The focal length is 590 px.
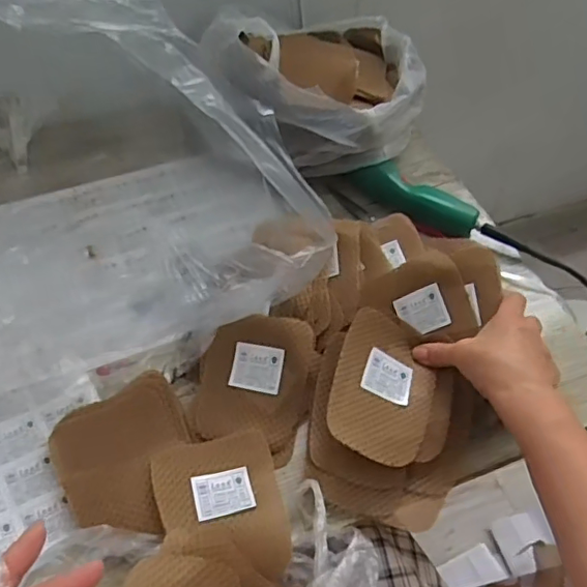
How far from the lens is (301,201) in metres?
0.506

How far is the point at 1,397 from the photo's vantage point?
0.541 m

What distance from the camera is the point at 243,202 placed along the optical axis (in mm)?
717

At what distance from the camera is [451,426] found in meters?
0.511

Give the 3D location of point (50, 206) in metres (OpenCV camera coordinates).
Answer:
(-0.284, -0.101, 0.695)

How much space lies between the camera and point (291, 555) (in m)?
0.436

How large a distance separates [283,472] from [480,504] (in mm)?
687

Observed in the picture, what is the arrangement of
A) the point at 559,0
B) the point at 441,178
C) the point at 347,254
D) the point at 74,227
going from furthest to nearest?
the point at 559,0, the point at 441,178, the point at 74,227, the point at 347,254

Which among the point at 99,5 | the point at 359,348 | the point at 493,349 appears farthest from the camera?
the point at 359,348

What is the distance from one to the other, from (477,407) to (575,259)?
99.7 centimetres

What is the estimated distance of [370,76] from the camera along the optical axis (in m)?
0.713

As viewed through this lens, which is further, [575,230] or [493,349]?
[575,230]

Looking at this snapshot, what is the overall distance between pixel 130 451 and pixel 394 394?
23.1 cm

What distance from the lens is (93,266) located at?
0.634 metres

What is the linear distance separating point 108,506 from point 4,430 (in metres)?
0.133

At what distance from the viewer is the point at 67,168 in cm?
74.7

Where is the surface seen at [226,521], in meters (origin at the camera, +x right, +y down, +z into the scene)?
(-0.051, 0.173, 0.442)

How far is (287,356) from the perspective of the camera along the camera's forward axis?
53.0 cm

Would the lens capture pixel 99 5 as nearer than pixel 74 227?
Yes

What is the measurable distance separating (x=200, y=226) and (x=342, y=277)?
0.211 meters

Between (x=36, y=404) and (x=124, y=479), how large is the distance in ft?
0.430

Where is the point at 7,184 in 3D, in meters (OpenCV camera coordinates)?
(-0.342, -0.130, 0.715)

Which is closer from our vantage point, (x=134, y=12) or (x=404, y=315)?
(x=134, y=12)
